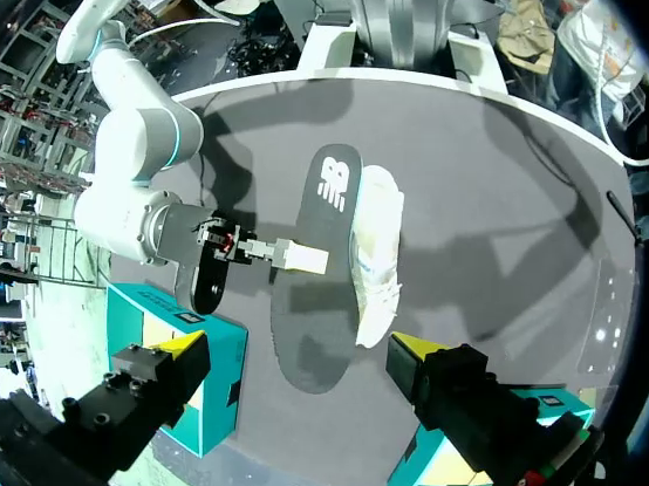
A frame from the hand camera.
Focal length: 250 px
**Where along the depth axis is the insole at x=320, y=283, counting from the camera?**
Close to 237 millimeters.

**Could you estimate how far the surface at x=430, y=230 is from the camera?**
It's 422 millimeters away.

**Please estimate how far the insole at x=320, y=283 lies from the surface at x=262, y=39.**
Best guess: 2217 millimeters.

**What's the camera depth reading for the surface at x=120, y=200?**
224 millimeters, roughly.

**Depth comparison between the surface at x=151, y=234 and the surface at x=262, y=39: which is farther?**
The surface at x=262, y=39 is further.

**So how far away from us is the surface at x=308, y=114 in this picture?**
I'd say 512 millimeters.

